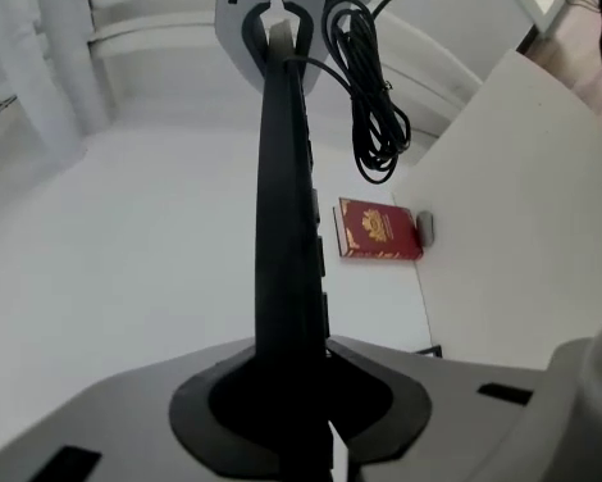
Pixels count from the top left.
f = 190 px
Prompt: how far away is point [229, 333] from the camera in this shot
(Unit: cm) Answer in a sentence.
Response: The depth is 37.9 cm.

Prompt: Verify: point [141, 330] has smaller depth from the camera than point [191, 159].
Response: Yes

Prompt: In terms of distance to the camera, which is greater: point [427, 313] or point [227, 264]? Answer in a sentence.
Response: Point [427, 313] is further.

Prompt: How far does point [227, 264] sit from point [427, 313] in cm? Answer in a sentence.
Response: It's about 60.4 cm.

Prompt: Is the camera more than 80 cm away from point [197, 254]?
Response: No

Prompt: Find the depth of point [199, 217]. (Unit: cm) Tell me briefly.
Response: 48.0 cm or so.

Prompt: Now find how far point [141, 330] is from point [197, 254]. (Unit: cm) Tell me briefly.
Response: Approximately 22.0 cm.

